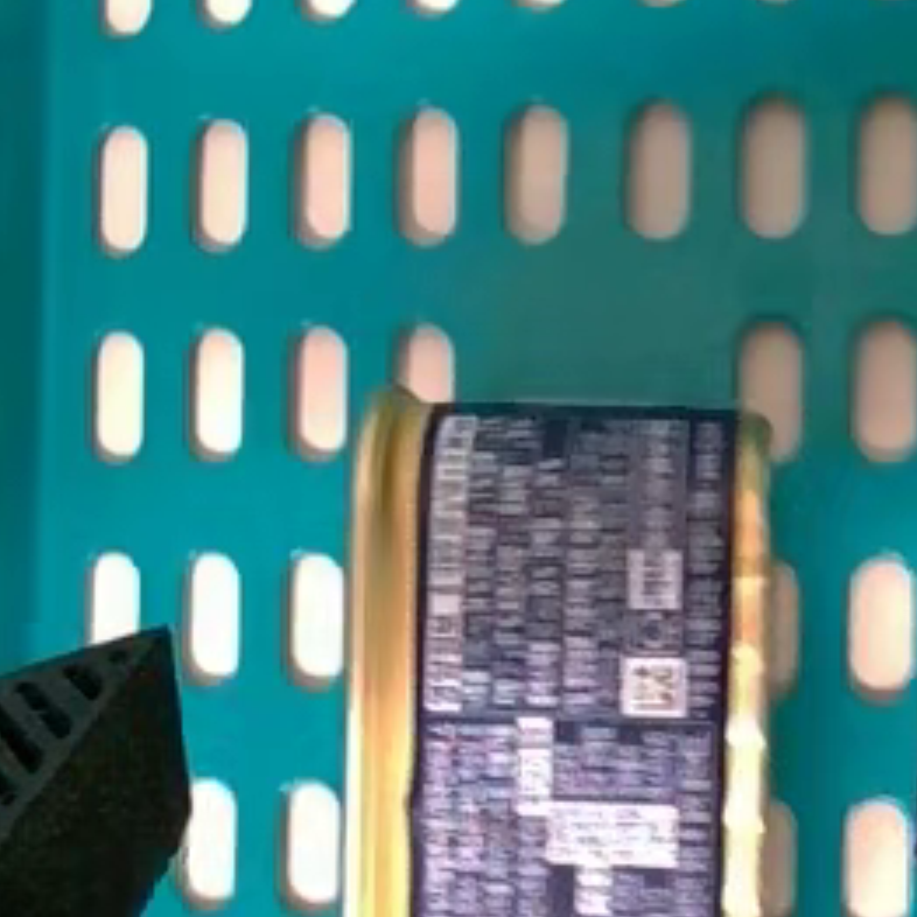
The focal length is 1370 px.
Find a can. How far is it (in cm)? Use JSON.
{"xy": [554, 782], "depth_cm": 16.4}
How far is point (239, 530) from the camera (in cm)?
22.6
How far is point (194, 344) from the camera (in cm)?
22.7
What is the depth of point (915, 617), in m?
0.213
